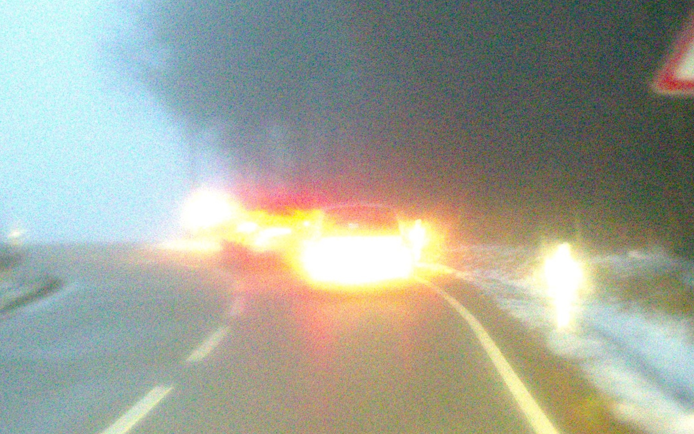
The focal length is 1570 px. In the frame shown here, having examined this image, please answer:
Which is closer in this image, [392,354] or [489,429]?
[489,429]

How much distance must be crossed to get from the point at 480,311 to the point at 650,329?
7.41 ft

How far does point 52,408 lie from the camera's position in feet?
37.4

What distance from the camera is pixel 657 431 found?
10.0 meters

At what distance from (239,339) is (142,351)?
1.73m

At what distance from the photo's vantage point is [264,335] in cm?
1733

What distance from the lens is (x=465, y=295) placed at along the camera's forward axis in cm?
2304

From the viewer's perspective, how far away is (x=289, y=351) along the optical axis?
15.5 m

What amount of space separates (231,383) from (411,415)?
9.02 ft

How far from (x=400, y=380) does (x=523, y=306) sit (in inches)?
277

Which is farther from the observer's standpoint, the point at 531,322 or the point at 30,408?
the point at 531,322

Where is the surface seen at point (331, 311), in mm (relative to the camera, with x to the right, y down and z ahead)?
(-216, 1316, 22056)

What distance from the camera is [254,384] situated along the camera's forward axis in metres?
12.9

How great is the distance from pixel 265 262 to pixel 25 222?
5.45 metres

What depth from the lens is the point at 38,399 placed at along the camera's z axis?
12087mm

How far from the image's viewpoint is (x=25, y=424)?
10.7m

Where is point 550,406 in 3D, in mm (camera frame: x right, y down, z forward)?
(1454, 1343, 11216)

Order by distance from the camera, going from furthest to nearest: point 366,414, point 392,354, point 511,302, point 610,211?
point 610,211
point 511,302
point 392,354
point 366,414

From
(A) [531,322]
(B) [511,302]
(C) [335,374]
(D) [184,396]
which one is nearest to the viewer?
(D) [184,396]

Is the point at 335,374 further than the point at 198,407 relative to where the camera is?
Yes

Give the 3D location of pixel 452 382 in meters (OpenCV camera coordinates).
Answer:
(0.87, 1.35, 12.89)

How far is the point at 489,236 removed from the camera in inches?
1679

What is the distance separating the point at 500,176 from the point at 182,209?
44.6 feet
